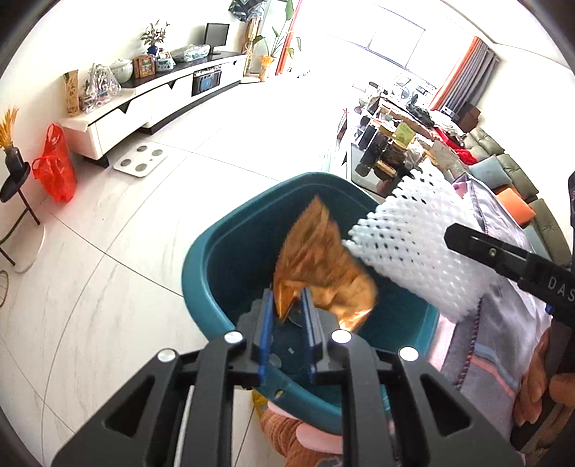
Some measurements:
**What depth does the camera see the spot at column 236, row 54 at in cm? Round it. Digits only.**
177

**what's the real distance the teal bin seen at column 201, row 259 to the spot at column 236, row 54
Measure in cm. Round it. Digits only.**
270

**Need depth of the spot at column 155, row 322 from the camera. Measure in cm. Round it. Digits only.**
64

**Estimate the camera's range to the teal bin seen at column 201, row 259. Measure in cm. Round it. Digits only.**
14

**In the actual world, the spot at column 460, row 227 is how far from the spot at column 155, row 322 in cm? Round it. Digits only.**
84

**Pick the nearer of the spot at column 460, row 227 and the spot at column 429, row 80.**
spot at column 460, row 227

